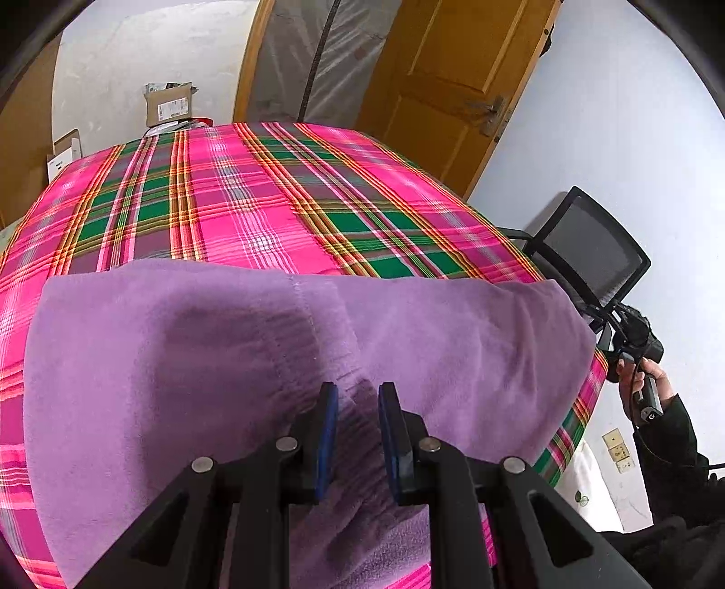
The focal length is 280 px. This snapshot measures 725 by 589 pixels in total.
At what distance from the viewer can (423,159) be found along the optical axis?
3.688ft

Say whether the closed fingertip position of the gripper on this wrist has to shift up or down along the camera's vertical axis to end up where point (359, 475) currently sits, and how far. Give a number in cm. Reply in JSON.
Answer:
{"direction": "down", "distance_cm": 3.6}

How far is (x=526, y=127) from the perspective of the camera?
82.4 cm

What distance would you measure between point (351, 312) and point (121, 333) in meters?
0.13

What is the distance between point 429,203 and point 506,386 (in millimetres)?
304

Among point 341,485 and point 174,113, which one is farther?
point 174,113

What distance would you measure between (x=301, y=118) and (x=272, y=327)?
1753mm

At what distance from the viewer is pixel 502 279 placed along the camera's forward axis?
0.31 m

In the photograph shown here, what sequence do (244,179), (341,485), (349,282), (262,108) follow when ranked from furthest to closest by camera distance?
(262,108), (244,179), (349,282), (341,485)

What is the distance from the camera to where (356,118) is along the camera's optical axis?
1508 millimetres

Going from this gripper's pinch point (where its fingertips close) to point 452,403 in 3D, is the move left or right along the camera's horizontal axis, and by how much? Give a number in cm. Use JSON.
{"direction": "right", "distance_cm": 5.9}

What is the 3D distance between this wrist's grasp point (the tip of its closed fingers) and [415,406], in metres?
0.04

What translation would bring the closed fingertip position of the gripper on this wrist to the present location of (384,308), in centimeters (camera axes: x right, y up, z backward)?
(1.7, 4.2, -6.0)

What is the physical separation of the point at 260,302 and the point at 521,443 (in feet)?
0.63

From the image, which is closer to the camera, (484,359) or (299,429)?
(299,429)

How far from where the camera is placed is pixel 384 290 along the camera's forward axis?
20.3cm

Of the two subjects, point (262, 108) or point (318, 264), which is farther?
point (262, 108)

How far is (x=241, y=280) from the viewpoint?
0.14 metres

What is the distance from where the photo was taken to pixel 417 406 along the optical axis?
155mm

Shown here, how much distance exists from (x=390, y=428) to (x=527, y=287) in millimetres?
281

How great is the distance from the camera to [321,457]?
0.07 metres

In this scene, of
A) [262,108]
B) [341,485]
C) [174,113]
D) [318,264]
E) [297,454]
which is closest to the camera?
[297,454]

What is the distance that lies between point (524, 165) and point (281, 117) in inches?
52.74

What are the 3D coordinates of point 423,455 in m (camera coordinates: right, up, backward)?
(0.019, -0.040, -0.073)

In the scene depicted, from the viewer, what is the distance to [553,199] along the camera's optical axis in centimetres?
86.5

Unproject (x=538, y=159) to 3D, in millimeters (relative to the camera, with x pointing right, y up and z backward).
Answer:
(753, 670, -847)

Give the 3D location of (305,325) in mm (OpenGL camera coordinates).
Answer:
(-27, -4, -138)
